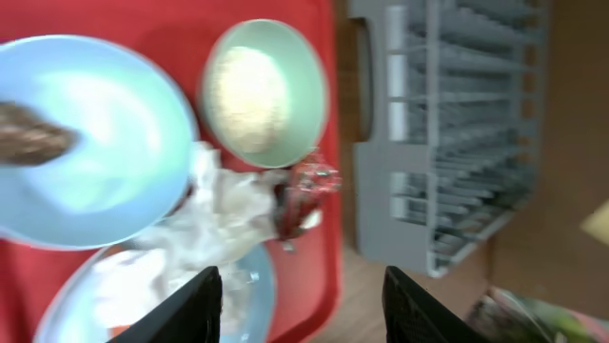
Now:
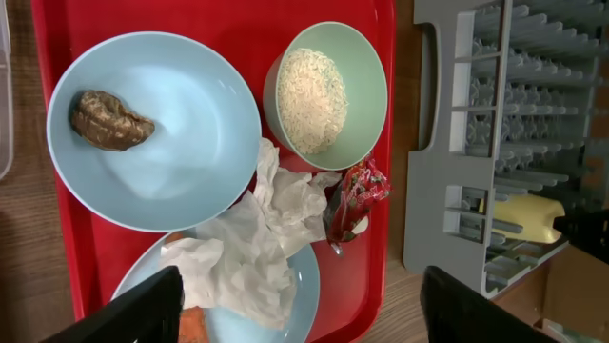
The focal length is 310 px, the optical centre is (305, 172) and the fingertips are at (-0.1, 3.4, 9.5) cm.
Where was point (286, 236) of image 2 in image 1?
[233, 239]
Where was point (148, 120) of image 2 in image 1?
[68, 130]
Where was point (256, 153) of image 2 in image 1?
[188, 158]
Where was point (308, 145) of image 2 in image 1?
[250, 144]
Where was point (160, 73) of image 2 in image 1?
[75, 80]
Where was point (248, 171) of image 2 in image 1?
[182, 176]
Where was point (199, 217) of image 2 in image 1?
[134, 228]
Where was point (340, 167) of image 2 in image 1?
[282, 164]
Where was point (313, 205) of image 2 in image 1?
[260, 204]
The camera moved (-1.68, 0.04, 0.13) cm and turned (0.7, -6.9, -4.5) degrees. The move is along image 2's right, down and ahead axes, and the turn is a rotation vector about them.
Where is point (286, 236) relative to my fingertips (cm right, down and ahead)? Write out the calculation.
Same point in image 1: (233, 239)
Lens distortion: small
Corrected for the turn = (233, 239) rotated by (-0.7, 6.9, 4.5) degrees = (266, 237)
Disparity in x = 266 - 286 = -20 px
Pixels from centre = 266 - 305 = -39 px
Depth = (focal length * move right - pixels from centre * move ahead) / disparity = (310 * (-1.68) - (-39) * 0.13) / (-20) = (-520.8 - (-5.07)) / (-20) = -515.73 / (-20) = 25.8 cm
Right of the camera = (x - centre x) * depth / focal length = (286 - 305) * 25.8 / 310 = -1.6 cm
Down from the camera = (y - centre y) * depth / focal length = (236 - 172) * 25.8 / 310 = 5.3 cm
From the fingertips = (right, down, depth) - fingertips = (-1.6, 5.3, 25.8) - (-0.1, 3.4, 9.5) = (-1.5, 1.9, 16.3) cm
Between the fingers? no
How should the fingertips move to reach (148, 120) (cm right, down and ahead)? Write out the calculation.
Same point in image 1: (68, 130)
Lens distortion: small, but the shift is too small to rely on once the turn is undone
Depth by eye ~ 20.5 cm
Right of the camera = (x - centre x) * depth / focal length = (148 - 305) * 20.5 / 310 = -10.4 cm
Down from the camera = (y - centre y) * depth / focal length = (120 - 172) * 20.5 / 310 = -3.4 cm
From the fingertips = (right, down, depth) - fingertips = (-10.4, -3.4, 20.5) - (-0.1, 3.4, 9.5) = (-10.3, -6.8, 11.0) cm
Between the fingers? no
